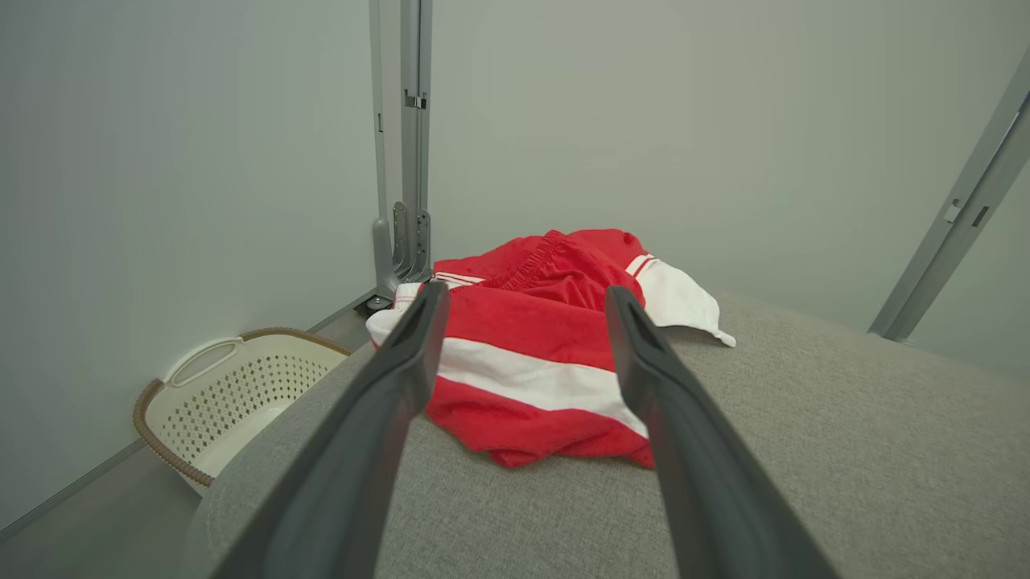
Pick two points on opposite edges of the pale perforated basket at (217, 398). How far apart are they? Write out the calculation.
Actual span: about 25.0 cm
Opposite edges: (159, 455), (290, 329)
Span in the image = sqrt((290 - 159)^2 + (455 - 329)^2) = 182 px
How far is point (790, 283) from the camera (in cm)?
68.1
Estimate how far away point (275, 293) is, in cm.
66.5
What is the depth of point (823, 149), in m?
0.579
